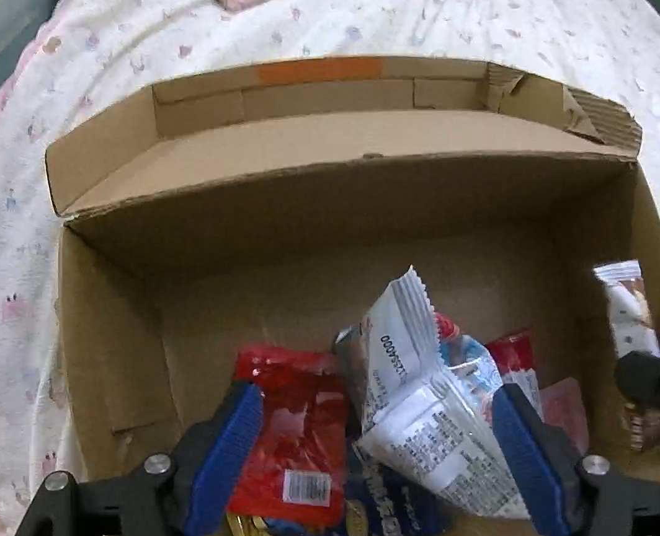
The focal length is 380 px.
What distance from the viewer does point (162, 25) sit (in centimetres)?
39.6

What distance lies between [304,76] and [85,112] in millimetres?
218

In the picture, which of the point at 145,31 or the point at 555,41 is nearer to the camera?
the point at 145,31

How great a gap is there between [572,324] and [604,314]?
1.28 inches

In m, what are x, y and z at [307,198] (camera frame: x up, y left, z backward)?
(0.028, 0.009, -0.153)

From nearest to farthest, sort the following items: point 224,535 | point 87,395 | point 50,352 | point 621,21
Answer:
point 87,395
point 224,535
point 50,352
point 621,21

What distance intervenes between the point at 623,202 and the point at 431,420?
169 mm

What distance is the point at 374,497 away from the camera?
0.572 feet

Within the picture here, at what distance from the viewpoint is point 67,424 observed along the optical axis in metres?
0.202

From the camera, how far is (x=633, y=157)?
153 millimetres

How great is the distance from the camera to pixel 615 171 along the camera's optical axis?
164 millimetres

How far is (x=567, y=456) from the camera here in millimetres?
69

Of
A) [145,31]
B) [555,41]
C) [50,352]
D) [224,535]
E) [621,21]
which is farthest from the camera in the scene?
[621,21]

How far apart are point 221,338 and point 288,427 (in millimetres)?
65

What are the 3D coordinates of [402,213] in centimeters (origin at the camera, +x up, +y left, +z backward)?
(2.8, -3.6, -18.8)

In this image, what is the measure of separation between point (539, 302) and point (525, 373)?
58mm

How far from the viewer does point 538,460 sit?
7.1 centimetres

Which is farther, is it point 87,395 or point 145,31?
point 145,31

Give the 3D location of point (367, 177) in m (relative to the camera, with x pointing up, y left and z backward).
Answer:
(0.035, -0.014, -0.145)

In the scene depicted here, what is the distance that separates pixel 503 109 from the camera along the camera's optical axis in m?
0.283

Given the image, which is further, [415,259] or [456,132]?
[415,259]

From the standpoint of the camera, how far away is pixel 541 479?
0.218ft

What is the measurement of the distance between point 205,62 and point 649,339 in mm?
448
